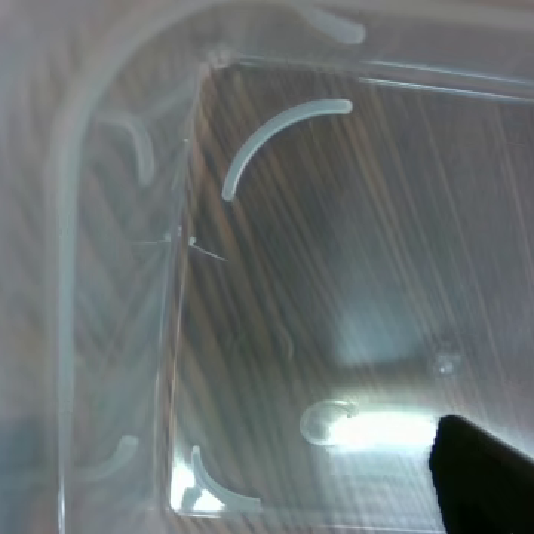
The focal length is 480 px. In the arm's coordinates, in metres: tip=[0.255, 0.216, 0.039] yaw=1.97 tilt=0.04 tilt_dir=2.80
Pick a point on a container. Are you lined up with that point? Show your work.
Container: pixel (267, 229)
Where the gripper would land: (234, 307)
Error right in the image ~ 0.009 m
Error up in the image ~ 0.026 m
Image right, in the arm's axes = (cos(yaw), sin(yaw)) = (cos(1.97), sin(1.97)) = (-0.389, 0.921)
Image up, in the arm's axes = (-sin(yaw), cos(yaw)) = (-0.921, -0.389)
Move = error right * image right + error up * image up = 0.009 * (-0.389, 0.921) + 0.026 * (-0.921, -0.389) = (-0.027, -0.002) m
New position = tip + move = (0.255, 0.216) + (-0.027, -0.002) = (0.228, 0.214) m
Length of the move = sqrt((-0.027)**2 + (-0.002)**2) = 0.027 m
Lined up (within 0.02 m)? 0.027 >= 0.02, so no
